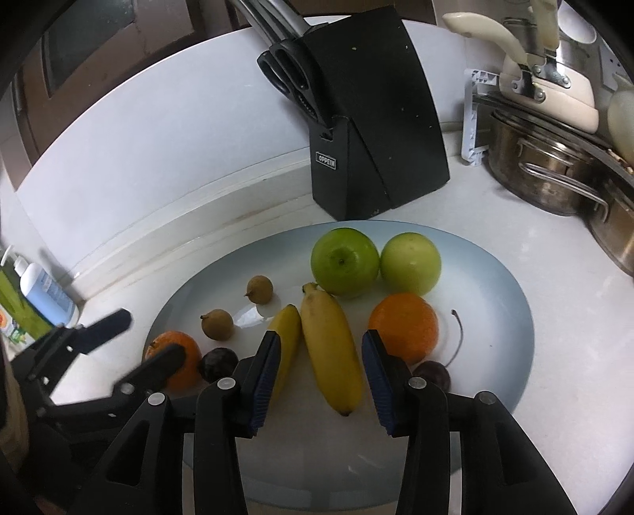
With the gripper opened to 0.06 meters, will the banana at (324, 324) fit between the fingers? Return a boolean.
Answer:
true
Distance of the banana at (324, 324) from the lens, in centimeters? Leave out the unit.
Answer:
15.2
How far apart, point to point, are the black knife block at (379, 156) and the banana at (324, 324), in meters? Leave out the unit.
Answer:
0.169
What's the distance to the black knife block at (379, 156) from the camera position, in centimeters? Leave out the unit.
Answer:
21.5
